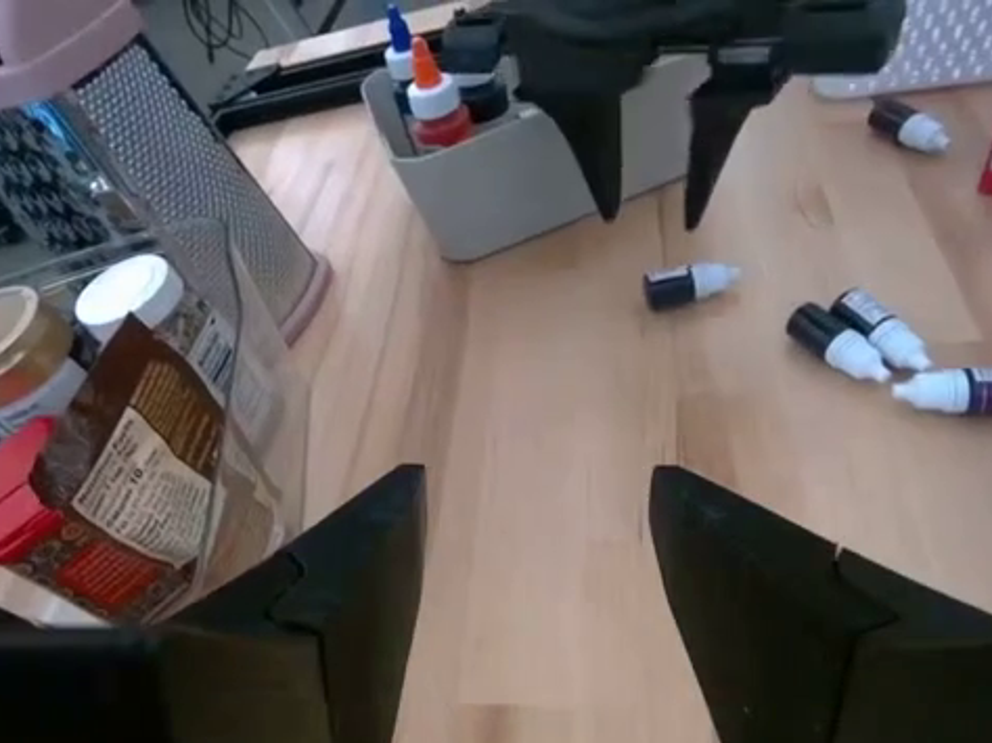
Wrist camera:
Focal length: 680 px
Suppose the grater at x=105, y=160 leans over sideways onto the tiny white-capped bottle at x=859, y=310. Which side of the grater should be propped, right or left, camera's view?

Right.

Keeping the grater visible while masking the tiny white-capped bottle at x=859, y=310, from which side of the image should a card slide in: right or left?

Right.

